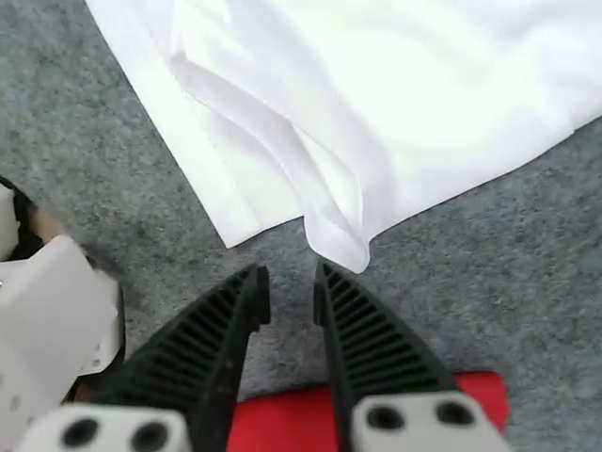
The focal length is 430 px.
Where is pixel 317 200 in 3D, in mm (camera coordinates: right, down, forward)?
(9, -8, 171)

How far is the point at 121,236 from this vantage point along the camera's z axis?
0.179 meters

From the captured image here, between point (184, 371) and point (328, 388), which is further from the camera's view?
point (328, 388)

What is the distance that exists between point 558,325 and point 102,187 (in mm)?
204

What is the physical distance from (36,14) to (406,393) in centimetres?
16.4

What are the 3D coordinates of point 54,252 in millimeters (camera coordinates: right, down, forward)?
(-82, 11, 146)

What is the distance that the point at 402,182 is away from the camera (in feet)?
0.543

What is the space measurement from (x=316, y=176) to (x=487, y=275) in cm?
8.6

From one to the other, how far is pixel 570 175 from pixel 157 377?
0.517 feet

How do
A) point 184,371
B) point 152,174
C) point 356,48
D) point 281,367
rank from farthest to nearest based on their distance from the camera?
1. point 281,367
2. point 152,174
3. point 356,48
4. point 184,371

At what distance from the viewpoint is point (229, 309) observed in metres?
0.113

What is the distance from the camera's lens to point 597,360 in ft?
0.653

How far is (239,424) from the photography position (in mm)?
211

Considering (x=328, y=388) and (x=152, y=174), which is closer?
(x=152, y=174)

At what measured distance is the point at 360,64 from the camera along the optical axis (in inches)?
5.79

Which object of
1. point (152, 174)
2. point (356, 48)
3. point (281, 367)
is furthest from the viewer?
point (281, 367)

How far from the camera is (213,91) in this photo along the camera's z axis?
0.506 ft

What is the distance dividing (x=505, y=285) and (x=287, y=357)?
10.4cm

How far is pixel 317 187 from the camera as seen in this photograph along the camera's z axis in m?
0.168

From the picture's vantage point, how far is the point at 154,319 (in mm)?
196

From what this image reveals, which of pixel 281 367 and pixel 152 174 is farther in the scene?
pixel 281 367

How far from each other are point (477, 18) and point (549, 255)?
0.099m

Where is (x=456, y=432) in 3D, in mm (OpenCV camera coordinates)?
(27, 35, 71)
